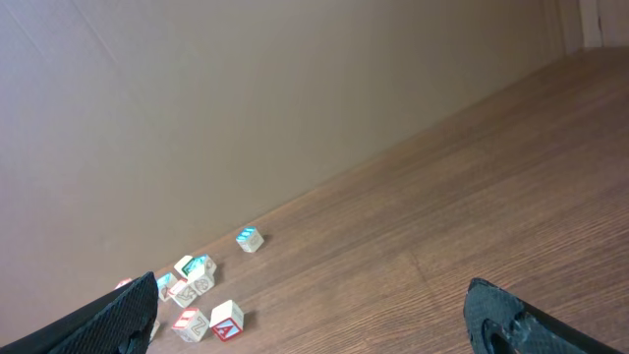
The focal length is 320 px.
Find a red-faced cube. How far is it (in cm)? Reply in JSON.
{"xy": [228, 316], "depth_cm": 37.7}
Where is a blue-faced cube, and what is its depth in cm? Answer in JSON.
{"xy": [250, 240], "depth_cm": 54.0}
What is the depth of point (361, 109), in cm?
59.5
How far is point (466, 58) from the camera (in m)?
0.58
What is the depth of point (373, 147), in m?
0.63
